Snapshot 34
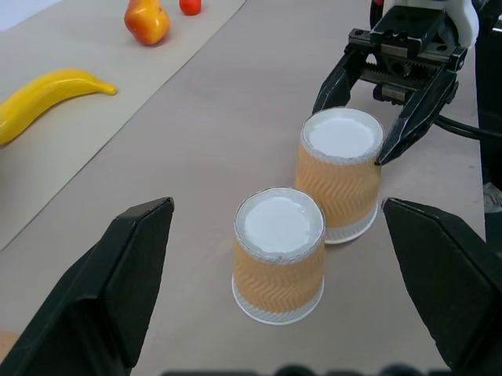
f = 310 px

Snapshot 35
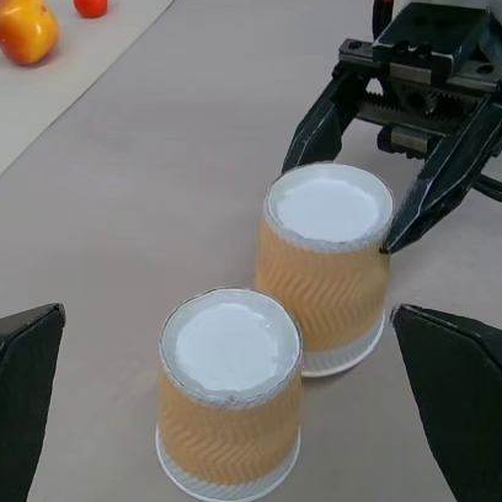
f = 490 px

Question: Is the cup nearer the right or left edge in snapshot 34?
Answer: Right.

